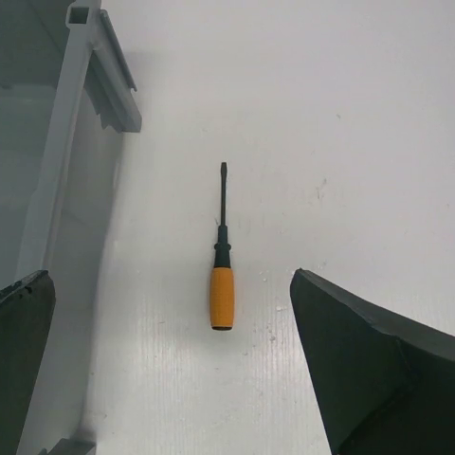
Euclidean distance to the screwdriver at (x=222, y=283) from fingertips: 9 inches.
